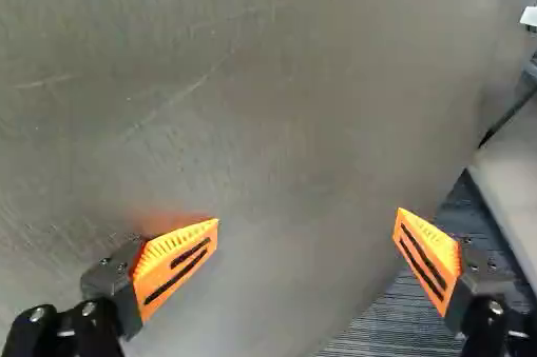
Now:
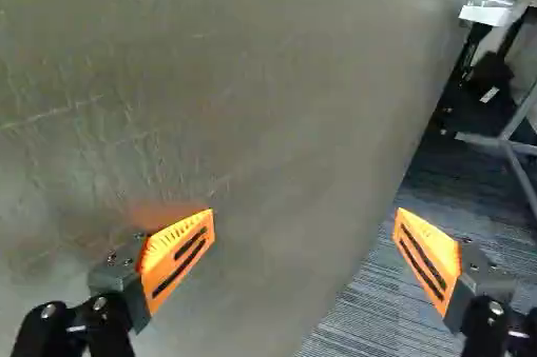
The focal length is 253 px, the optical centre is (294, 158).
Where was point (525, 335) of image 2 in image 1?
on the gripper
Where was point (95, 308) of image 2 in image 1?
on the gripper
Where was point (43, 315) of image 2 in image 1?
on the gripper
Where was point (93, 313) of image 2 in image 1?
on the gripper
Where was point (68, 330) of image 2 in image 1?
on the gripper
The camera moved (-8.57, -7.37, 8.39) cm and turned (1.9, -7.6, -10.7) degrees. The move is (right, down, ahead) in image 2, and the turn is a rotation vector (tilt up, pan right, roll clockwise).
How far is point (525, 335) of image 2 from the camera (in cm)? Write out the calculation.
Same point in image 1: it moves with the camera, so can't triangulate
Depth ≈ 9.8 cm
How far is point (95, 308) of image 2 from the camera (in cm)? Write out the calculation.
Same point in image 1: it moves with the camera, so can't triangulate
Depth ≈ 9.8 cm
